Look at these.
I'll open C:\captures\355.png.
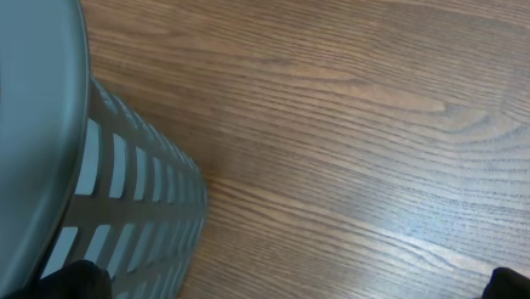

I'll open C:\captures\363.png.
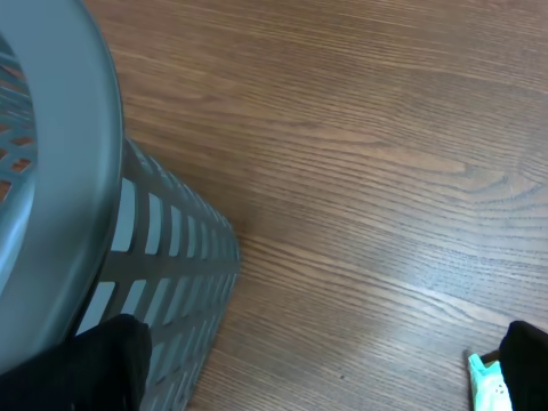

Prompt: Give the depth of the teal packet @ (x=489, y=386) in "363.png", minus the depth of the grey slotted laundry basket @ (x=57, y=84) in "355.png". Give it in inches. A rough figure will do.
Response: 8

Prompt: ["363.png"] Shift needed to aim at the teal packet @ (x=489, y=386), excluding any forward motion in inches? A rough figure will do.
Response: 5 to the right, 7 down

